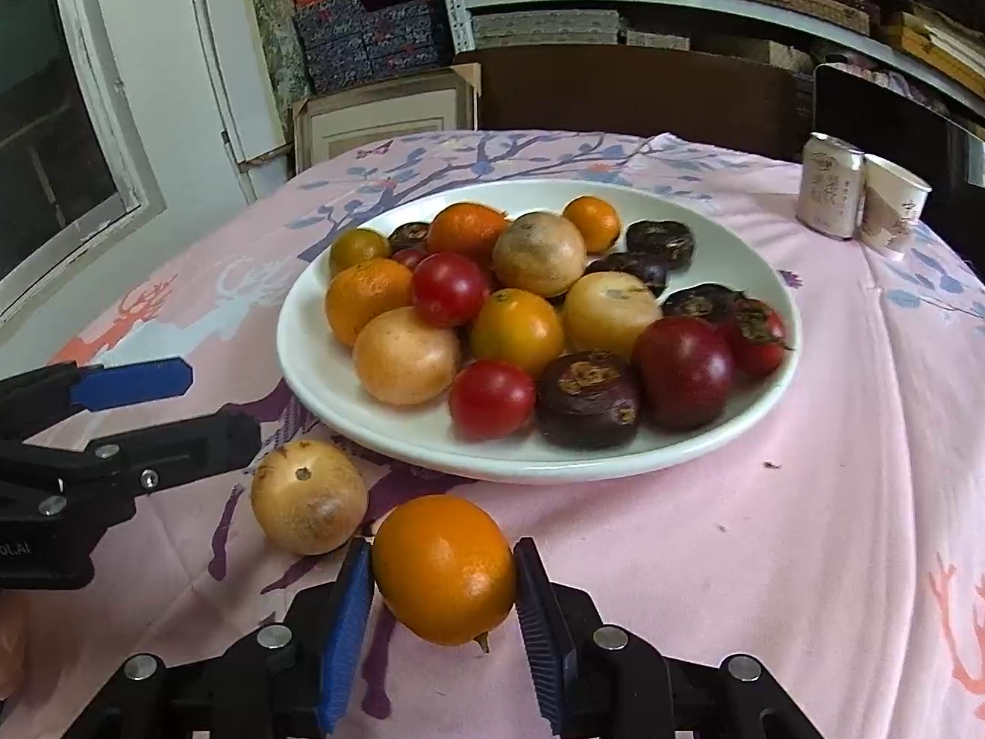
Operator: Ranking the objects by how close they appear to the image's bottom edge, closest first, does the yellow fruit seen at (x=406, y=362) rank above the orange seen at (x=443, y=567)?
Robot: No
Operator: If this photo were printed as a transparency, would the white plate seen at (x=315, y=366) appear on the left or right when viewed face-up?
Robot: Left
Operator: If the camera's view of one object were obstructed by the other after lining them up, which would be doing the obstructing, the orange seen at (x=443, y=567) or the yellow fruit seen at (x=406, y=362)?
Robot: The orange
